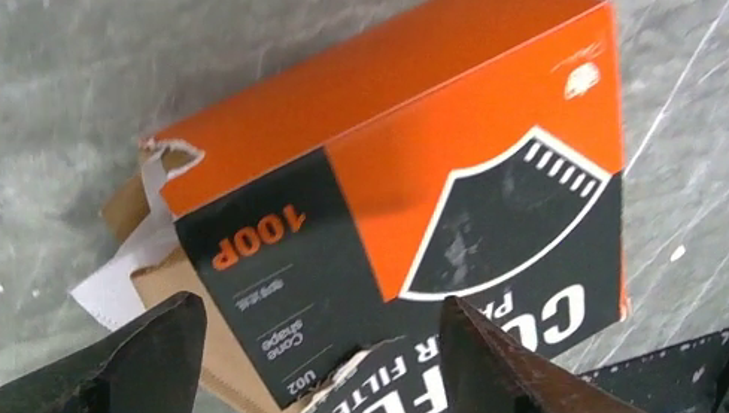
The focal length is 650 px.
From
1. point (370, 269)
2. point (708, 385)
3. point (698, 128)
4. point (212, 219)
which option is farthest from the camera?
point (708, 385)

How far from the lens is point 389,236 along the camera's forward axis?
17.8 centimetres

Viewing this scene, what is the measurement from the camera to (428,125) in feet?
0.551

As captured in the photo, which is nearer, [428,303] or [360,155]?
[360,155]

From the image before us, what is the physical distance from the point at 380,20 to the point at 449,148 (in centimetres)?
6.0

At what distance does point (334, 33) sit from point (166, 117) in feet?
0.191

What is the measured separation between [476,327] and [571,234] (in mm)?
108

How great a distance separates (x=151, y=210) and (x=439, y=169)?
0.079m

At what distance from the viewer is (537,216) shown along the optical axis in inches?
7.85

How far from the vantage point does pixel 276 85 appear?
19.2 cm

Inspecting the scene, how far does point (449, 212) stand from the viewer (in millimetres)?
183

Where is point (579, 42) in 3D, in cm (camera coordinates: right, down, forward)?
(5.8, -4.4, 17.6)

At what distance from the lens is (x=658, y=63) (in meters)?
0.276

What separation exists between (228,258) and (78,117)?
65mm

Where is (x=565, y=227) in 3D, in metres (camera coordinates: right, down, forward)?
(0.064, 0.007, 0.209)

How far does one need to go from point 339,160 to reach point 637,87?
0.566 feet

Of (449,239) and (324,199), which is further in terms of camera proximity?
(449,239)

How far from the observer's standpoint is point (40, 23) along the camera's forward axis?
0.544 feet

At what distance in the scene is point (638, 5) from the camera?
25.6 centimetres

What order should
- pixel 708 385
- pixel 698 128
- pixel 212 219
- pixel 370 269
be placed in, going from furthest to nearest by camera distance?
pixel 708 385, pixel 698 128, pixel 370 269, pixel 212 219

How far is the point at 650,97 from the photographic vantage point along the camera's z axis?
0.284 meters

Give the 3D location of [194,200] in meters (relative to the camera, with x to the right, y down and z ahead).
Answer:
(-0.041, -0.001, 0.154)

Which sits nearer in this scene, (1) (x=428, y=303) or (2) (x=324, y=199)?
(2) (x=324, y=199)
